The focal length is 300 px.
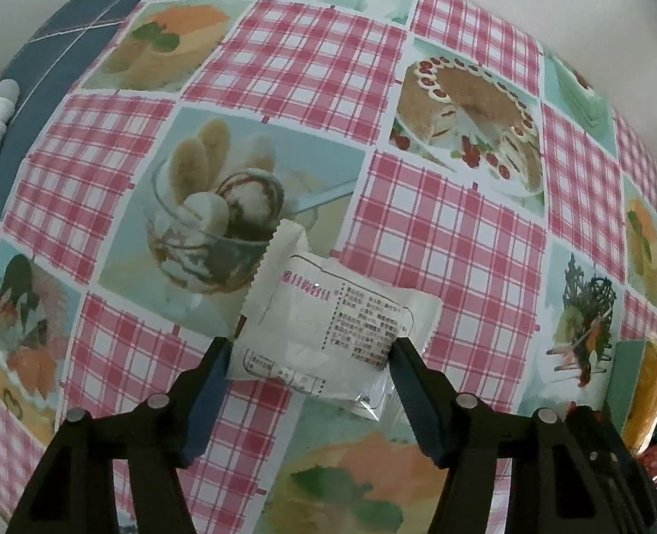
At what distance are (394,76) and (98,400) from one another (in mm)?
264

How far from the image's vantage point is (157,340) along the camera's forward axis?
12.3cm

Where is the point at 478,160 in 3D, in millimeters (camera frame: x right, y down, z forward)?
(92, -64, 157)

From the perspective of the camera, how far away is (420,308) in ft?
0.429

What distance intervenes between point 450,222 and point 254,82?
5.56 inches

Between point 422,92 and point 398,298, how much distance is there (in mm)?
136

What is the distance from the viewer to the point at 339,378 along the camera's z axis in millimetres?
113

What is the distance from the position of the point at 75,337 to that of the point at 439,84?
275 mm

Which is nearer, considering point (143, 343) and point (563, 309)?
point (143, 343)

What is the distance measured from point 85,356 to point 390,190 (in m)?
0.188

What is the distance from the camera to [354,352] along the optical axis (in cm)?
11.4

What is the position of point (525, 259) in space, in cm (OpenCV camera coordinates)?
(11.8, -0.4, 15.0)

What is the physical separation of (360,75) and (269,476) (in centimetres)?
23.3

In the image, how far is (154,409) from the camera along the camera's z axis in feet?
0.213

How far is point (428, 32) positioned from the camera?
0.170m

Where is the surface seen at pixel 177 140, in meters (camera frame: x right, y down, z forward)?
(-0.085, -0.073, 0.143)

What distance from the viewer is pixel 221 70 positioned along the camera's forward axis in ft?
0.504

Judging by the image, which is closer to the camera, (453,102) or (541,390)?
(541,390)

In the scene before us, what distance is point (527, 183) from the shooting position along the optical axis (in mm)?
159

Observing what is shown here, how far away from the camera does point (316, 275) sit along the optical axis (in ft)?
0.383

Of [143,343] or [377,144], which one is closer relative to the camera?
[143,343]
